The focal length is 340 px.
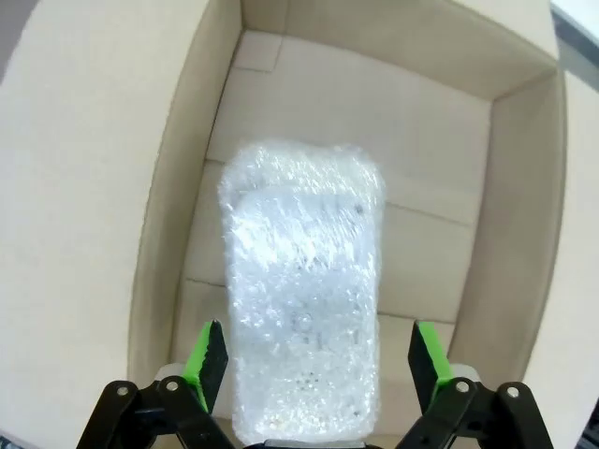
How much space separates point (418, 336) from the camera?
0.128m

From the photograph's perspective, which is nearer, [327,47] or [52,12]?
[52,12]

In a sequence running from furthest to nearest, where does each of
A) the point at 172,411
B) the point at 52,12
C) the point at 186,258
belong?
the point at 186,258
the point at 52,12
the point at 172,411

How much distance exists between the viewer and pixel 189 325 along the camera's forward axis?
10.24 inches

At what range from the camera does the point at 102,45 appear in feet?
0.468

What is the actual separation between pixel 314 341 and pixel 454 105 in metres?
0.248

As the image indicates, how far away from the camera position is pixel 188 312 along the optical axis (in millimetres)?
260

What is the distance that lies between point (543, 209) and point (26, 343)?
1.150ft

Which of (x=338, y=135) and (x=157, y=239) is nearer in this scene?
(x=157, y=239)

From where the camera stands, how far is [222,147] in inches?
10.12

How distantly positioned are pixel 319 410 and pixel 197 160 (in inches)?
7.16

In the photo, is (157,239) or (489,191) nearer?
(157,239)

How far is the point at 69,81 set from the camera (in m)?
0.140

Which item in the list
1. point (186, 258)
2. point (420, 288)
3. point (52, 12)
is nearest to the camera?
point (52, 12)

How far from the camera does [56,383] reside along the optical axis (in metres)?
0.147

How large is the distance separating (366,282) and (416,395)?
196 mm

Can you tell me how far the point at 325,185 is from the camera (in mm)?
158

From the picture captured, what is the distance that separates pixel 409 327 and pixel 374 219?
160 mm

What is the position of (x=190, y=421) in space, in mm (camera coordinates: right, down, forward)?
(-30, 53, 82)

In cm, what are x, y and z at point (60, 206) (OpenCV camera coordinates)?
(-12.4, -1.4, 14.5)

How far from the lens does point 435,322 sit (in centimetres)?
28.3

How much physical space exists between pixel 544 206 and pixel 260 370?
222mm

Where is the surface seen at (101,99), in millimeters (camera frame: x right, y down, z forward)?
(-102, -69, 146)
